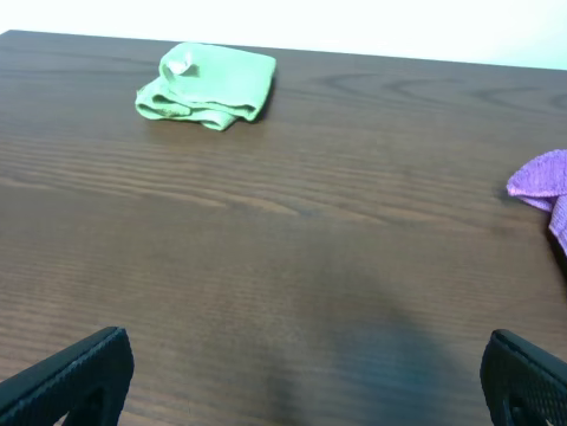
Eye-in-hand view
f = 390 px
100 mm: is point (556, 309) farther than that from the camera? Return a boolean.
True
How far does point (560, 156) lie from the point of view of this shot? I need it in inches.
That's 13.6 in.
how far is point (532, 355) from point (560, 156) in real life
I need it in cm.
~35.2 cm
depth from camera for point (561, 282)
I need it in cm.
About 27.1 cm from the camera.
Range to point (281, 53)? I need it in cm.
The camera is 56.6 cm from point (281, 53).
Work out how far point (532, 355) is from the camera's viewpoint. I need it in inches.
Around 2.9 in.
